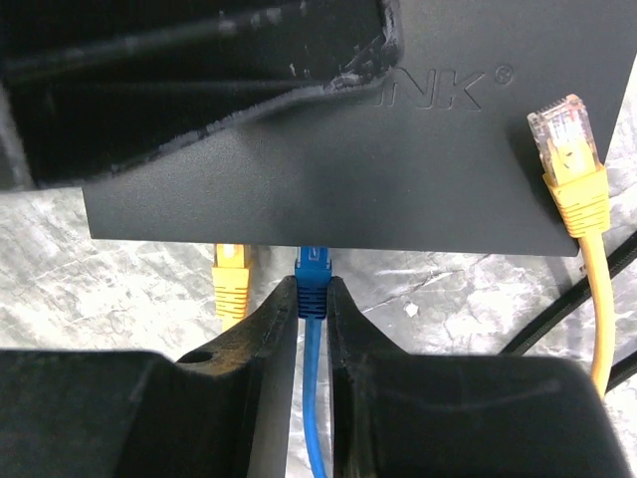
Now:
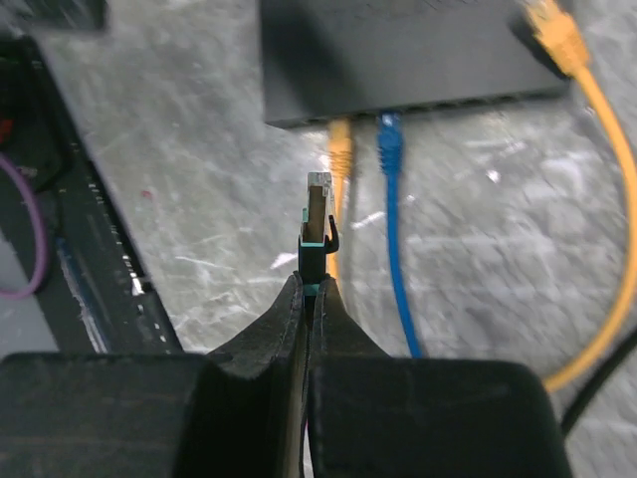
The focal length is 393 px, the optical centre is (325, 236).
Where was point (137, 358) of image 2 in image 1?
on the gripper
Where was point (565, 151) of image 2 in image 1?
[496, 283]
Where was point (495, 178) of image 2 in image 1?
[412, 313]
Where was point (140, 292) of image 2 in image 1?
out of view
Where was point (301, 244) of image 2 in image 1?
moved
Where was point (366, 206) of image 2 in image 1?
hidden
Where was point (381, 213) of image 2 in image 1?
hidden
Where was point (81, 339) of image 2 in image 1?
out of view
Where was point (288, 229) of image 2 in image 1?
hidden
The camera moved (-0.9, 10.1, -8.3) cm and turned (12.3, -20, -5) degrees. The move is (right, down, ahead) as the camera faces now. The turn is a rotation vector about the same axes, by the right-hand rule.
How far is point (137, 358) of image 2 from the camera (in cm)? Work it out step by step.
In image 1: it moves with the camera, so can't triangulate
Depth by eye ≈ 3.4 cm
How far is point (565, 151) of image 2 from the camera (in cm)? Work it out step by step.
In image 1: (496, 283)
Lens distortion: small
Without the rotation = (496, 283) rotated by (-12.3, 20, 5) degrees = (707, 427)
Shift in y = 427 - 151 = 276 px
Pixels from centre = 427 - 236 = 191 px
Depth = (focal length × move down - pixels from centre × move ahead) / shift = (393 × 10.1 - 191 × (-8.3)) / 276 = (3969.3 - (-1585.3)) / 276 = 5554.6 / 276 = 20.1 cm
